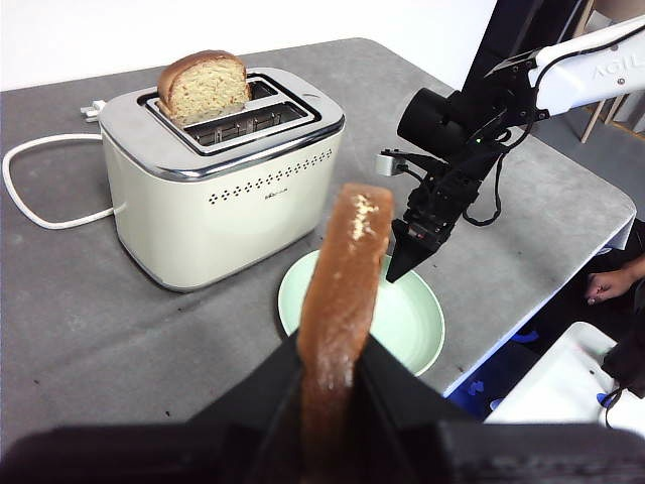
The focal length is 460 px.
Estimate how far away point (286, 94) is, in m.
0.540
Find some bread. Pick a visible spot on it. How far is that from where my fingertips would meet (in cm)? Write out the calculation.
Where the fingertips would meet: pixel (333, 352), depth: about 12.3 cm
Bread: pixel (344, 291), depth: about 10.3 cm
Ahead = object depth - fingertip depth = 10.3 - 12.3 = -2.0 cm
Right of the fingertips: about 0.2 cm
Down from the fingertips: about -1.8 cm
Straight-line distance = sqrt(ahead^2 + right^2 + down^2) = sqrt((-2.0)^2 + 0.2^2 + (-1.8)^2) = 2.7 cm
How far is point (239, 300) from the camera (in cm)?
53.4
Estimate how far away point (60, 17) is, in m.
0.721
